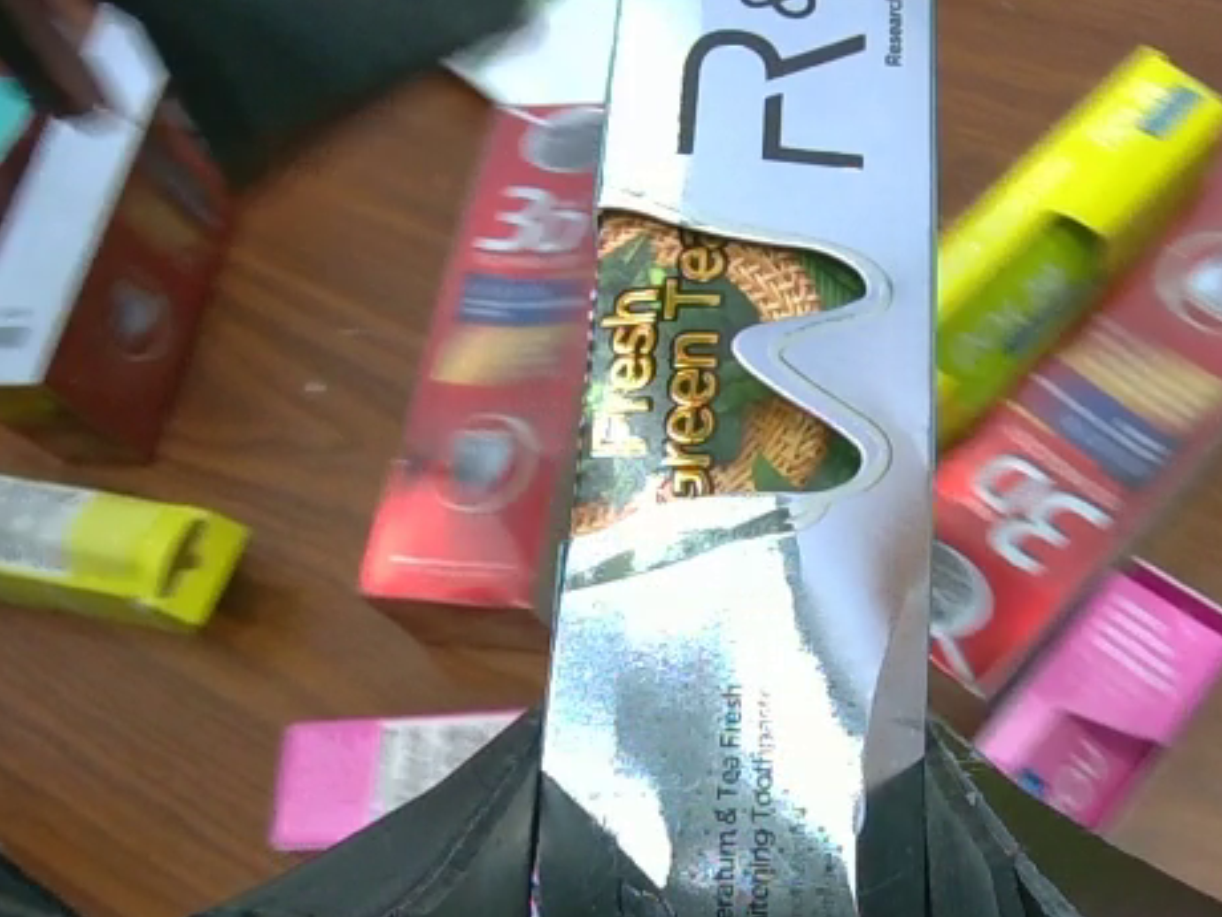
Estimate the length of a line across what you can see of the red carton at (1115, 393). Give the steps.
True size ≈ 5.3 cm
Opposite edges: (1063, 346), (1199, 469)
Size in pixels = √((1199 - 1063)² + (469 - 346)²) = 183 px
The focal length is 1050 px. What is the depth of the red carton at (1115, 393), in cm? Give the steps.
Depth = focal length × true size / size in pixels = 1050 × 5.3 / 183 = 30.4 cm
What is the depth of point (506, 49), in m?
0.443
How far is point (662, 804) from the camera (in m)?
0.119
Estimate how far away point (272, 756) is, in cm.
34.5
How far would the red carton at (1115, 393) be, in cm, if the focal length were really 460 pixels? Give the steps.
Depth = focal length × true size / size in pixels = 460 × 5.3 / 183 = 13.3 cm
